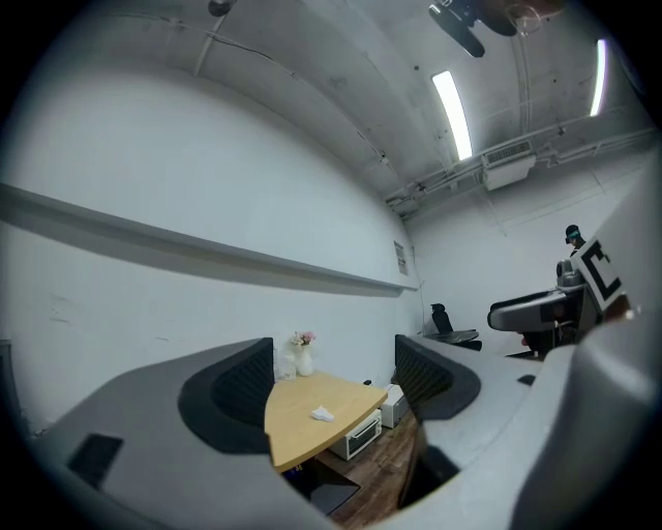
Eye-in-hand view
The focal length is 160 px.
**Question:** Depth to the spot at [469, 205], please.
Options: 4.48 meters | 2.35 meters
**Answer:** 2.35 meters

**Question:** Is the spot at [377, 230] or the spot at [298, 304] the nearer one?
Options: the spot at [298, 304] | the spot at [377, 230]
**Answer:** the spot at [298, 304]

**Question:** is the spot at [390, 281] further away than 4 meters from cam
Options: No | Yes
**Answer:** No

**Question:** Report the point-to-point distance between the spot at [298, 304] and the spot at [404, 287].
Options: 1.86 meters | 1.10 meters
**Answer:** 1.86 meters

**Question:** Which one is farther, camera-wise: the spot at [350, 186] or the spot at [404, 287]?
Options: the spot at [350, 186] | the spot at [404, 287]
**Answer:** the spot at [404, 287]

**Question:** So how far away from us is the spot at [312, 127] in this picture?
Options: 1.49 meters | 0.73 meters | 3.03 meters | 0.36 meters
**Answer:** 1.49 meters

